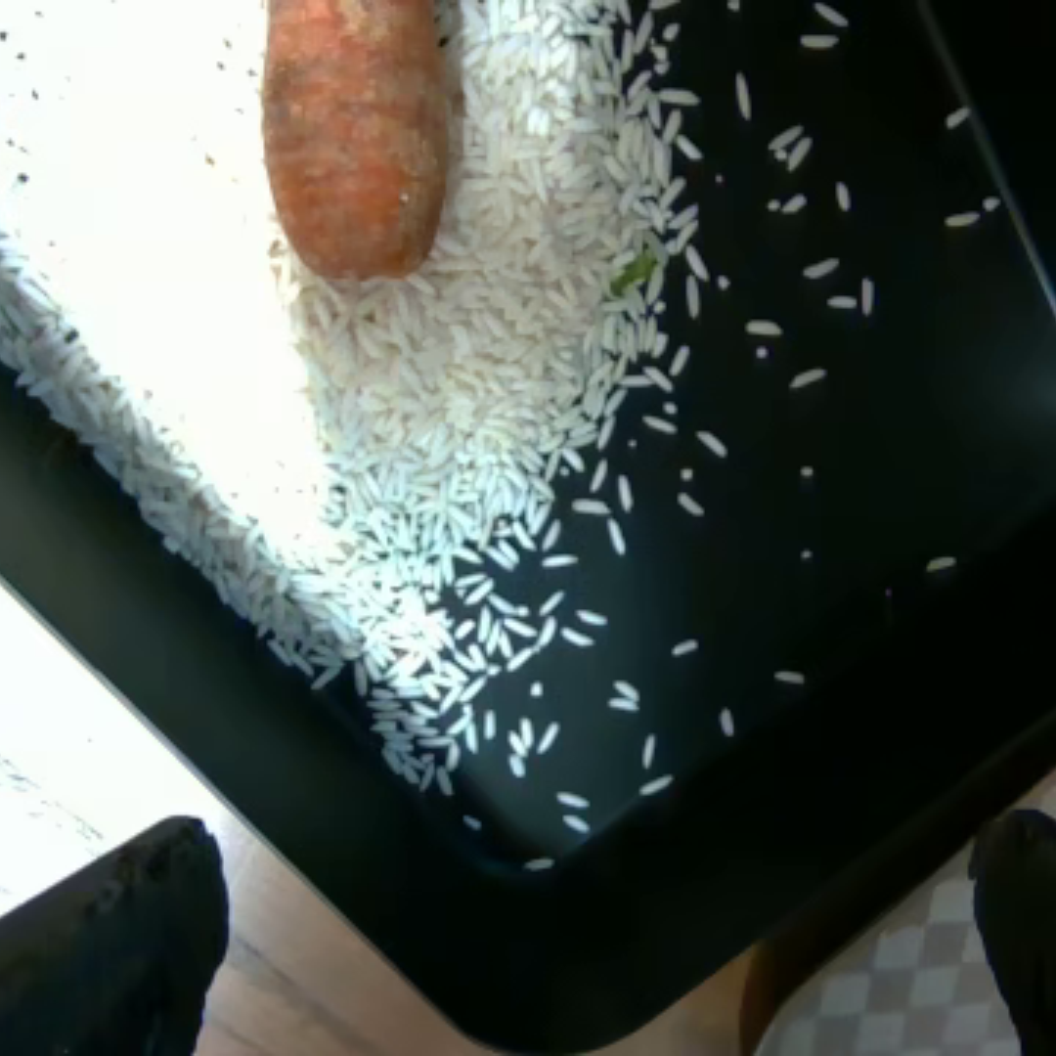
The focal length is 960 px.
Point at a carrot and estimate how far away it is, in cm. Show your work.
Pixel: (356, 104)
Edges: (265, 139), (447, 139)
Span in pixels = 447 - 265 = 182 px
Physical span ≈ 2.5 cm
Depth = focal length * physical span / span in pixels = 960 * 2.5 / 182 = 13.2 cm
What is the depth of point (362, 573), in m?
0.18
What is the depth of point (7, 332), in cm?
15.2
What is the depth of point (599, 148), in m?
0.17
